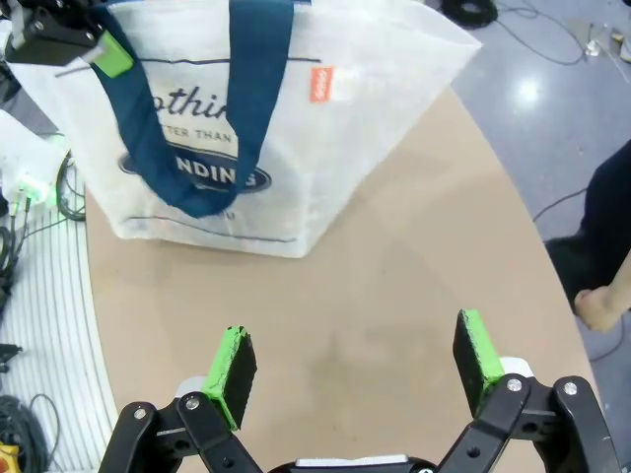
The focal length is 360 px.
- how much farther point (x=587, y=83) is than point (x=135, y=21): 118 centimetres
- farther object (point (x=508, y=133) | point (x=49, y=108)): Point (x=508, y=133)
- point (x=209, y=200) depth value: 31 centimetres
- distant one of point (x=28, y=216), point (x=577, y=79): Point (x=577, y=79)
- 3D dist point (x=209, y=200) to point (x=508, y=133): 142 centimetres
